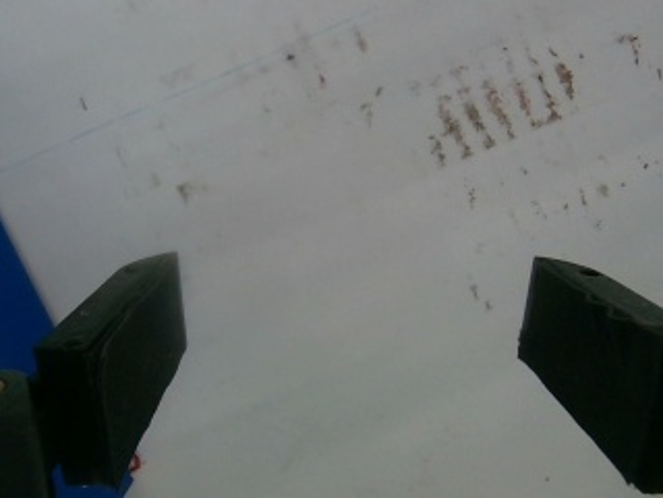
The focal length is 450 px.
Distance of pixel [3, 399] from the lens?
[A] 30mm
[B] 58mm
B
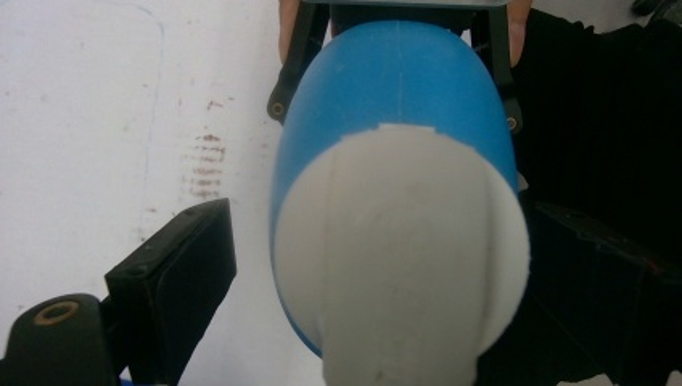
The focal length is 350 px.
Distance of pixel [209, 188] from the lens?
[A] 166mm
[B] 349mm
B
